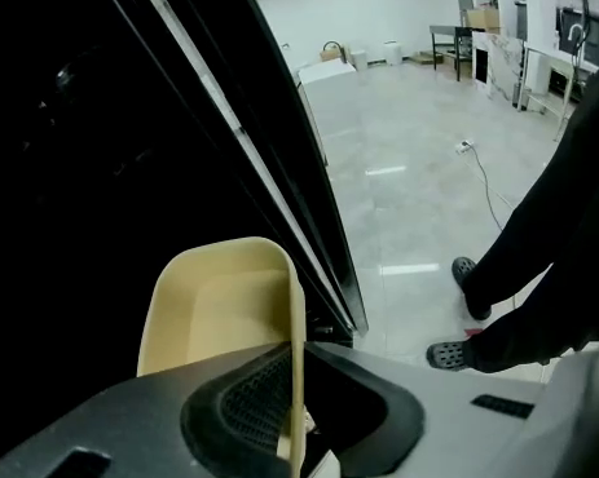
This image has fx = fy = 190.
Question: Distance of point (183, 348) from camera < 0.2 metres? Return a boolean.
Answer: true

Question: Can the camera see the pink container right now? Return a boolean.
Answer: false

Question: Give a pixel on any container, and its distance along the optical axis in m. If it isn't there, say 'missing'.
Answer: (220, 304), 0.14 metres

